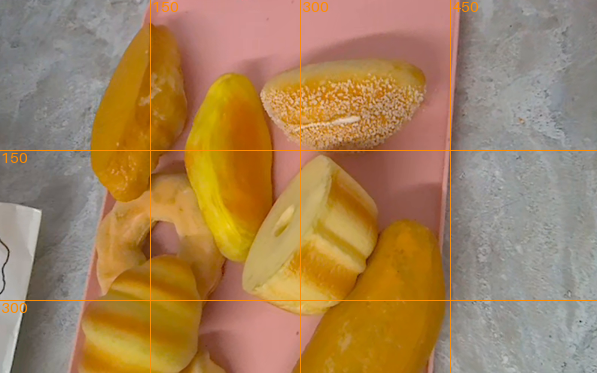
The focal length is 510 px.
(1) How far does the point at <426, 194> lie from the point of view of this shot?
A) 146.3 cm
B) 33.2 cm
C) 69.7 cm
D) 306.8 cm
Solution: B
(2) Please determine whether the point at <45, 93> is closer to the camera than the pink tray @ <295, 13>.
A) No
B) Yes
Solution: A
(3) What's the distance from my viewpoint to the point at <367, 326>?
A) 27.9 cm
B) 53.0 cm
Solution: A
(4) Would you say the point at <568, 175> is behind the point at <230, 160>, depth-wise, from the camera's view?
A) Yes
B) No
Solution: B
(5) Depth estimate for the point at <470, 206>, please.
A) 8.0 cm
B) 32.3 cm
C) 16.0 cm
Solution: B
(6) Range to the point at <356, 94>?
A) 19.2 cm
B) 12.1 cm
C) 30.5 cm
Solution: C
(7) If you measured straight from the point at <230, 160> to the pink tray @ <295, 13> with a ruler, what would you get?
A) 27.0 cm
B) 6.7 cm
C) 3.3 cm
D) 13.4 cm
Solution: D
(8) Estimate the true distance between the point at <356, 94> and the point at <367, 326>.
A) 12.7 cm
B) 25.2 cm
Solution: A
